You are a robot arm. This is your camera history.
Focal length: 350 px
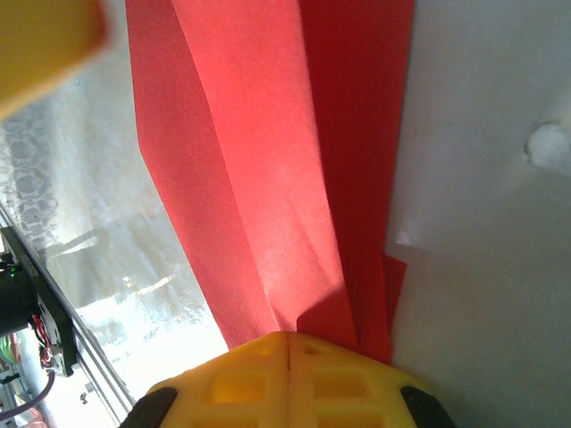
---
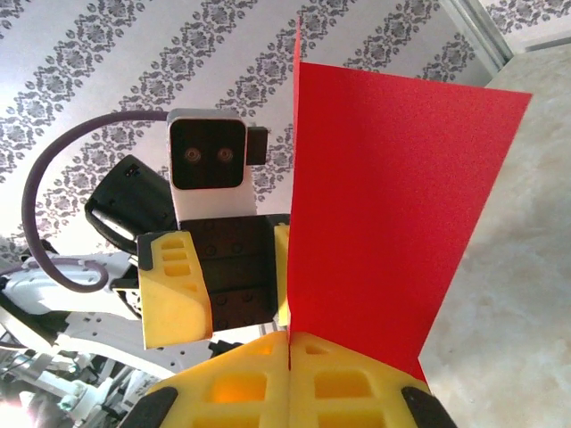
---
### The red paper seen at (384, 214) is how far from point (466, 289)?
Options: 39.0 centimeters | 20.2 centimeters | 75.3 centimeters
39.0 centimeters

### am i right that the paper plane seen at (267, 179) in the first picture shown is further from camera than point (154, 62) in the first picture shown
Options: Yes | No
No

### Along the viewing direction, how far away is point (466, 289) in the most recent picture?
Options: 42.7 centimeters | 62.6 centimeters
42.7 centimeters

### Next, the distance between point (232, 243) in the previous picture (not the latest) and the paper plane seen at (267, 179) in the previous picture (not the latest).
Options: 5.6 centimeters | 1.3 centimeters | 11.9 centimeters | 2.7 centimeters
2.7 centimeters

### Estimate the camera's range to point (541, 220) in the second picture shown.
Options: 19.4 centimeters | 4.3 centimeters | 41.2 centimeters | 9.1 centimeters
41.2 centimeters

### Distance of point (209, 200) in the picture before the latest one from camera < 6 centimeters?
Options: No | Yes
No

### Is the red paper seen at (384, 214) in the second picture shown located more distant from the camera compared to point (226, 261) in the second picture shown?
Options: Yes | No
No

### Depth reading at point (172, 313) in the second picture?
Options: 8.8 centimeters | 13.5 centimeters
13.5 centimeters

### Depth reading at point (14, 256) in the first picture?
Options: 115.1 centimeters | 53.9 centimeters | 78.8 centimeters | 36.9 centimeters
36.9 centimeters

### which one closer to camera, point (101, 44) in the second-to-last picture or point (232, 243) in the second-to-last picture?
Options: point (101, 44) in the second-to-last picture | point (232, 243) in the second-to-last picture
point (101, 44) in the second-to-last picture

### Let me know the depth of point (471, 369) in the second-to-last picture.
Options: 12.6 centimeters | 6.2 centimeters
6.2 centimeters

